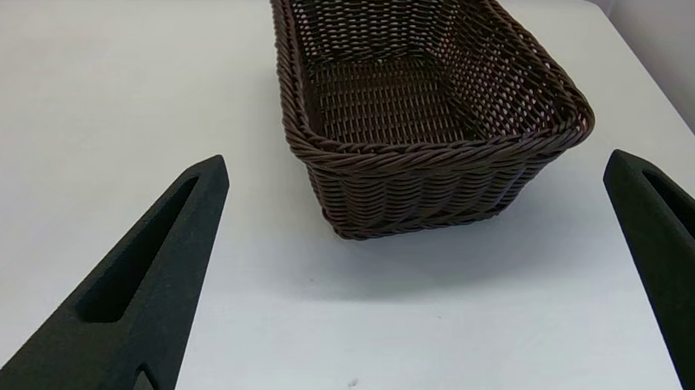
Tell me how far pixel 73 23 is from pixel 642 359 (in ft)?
2.47

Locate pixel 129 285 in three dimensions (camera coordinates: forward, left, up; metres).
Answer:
(0.093, 0.040, -0.017)

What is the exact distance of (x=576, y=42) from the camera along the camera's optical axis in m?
0.63

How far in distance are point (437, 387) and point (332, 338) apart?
0.236 feet

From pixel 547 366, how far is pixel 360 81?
34.6 centimetres

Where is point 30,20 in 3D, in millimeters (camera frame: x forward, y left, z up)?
(687, 434, 240)

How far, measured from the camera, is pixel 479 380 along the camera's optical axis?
295mm

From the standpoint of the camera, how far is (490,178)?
0.33 metres

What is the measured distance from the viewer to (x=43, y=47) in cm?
62.4

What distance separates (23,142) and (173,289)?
18.79 inches

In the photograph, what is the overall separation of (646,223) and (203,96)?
495 mm

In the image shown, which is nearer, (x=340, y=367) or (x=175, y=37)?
(x=340, y=367)

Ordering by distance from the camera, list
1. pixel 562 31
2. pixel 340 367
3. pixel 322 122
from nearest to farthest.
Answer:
1. pixel 340 367
2. pixel 322 122
3. pixel 562 31

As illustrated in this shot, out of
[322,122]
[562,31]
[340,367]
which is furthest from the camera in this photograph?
[562,31]

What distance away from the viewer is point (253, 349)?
0.31 metres

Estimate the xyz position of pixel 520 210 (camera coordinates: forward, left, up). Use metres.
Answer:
(0.400, -0.143, -0.013)

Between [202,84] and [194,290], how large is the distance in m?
0.49

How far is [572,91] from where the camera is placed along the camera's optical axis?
13.70 inches

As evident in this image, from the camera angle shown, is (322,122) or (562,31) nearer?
(322,122)

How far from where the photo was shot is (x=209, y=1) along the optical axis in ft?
2.39

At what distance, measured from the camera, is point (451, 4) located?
52.0cm

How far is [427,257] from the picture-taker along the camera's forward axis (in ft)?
1.20

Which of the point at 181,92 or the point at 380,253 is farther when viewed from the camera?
the point at 181,92
